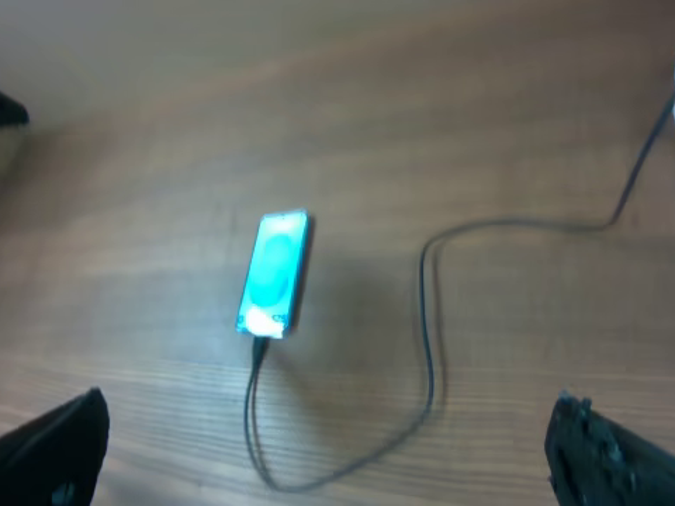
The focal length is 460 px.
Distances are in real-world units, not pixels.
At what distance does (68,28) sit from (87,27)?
3.7 centimetres

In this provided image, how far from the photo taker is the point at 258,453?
0.434 m

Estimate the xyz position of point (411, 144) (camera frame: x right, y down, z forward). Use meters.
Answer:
(0.088, -0.130, 0.544)

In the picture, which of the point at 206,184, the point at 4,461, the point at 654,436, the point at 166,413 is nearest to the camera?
the point at 4,461

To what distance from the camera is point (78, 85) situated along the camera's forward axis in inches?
33.80

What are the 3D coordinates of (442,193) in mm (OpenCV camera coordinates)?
(112, -64, 493)

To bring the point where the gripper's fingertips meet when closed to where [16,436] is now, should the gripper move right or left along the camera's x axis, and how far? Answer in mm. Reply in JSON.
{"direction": "left", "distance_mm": 49}

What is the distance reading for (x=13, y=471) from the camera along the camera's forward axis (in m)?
0.066

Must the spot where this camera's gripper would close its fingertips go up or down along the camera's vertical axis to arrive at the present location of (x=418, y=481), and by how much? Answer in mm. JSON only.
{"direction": "down", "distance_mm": 150}

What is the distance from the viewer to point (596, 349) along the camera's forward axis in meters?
0.364

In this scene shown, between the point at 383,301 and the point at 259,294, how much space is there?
145mm

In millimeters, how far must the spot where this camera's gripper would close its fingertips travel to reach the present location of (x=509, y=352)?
333

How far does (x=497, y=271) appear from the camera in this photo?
0.427 meters

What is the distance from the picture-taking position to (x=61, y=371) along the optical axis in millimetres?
594

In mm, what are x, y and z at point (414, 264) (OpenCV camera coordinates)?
(77, 12, 464)

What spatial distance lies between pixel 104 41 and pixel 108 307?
46.5cm

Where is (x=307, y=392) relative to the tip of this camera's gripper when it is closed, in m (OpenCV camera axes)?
(-0.027, 0.102, 0.349)

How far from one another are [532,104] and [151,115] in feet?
2.122

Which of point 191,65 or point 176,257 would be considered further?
point 191,65

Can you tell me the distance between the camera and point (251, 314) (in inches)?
19.90

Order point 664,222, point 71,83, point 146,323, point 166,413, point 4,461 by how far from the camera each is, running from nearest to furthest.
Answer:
point 4,461 → point 664,222 → point 166,413 → point 146,323 → point 71,83

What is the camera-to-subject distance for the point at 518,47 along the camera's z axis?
55.2 cm

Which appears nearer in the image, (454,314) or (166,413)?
(454,314)

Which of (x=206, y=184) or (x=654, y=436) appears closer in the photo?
(x=654, y=436)

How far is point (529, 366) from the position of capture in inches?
14.87

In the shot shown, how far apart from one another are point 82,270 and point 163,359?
0.254m

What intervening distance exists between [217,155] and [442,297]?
42.2cm
